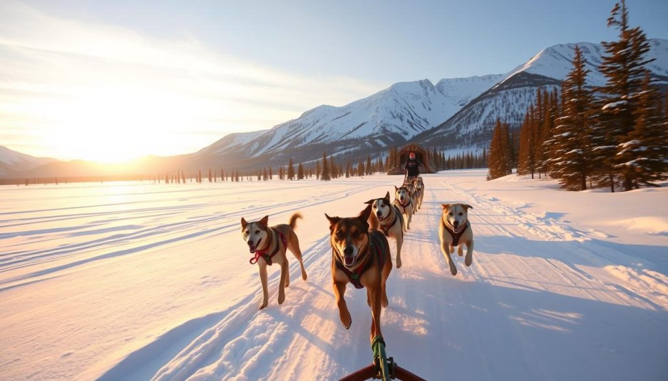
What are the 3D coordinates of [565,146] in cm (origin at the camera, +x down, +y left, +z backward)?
(-371, -1940, -2269)

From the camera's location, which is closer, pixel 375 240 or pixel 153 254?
pixel 375 240

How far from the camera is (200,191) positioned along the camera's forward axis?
45.6 metres

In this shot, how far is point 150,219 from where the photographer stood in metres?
15.3

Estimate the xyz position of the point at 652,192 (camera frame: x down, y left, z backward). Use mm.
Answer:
(102, -16525, -14094)

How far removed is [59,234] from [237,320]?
41.1 feet

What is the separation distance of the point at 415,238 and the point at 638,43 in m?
21.9

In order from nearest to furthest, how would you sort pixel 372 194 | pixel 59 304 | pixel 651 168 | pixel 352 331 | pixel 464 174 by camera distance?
pixel 352 331
pixel 59 304
pixel 651 168
pixel 372 194
pixel 464 174

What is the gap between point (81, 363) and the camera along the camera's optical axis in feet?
11.0

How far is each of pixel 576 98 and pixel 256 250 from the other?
3010 centimetres

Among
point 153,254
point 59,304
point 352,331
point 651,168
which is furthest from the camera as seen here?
point 651,168

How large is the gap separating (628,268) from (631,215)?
6.55 m

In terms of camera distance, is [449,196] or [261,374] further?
[449,196]

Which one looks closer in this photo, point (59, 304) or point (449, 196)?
point (59, 304)

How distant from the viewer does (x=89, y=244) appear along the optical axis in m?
9.61

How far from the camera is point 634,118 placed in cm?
1770

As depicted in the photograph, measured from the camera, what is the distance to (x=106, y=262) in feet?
24.5

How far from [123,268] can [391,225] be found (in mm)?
6842

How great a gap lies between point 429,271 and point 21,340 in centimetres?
678

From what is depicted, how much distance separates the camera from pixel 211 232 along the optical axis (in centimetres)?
1117

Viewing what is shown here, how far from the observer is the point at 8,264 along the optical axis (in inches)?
296

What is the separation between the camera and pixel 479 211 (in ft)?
43.5

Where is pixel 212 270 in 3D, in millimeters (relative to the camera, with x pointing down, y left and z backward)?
(1925, 2919, -6508)
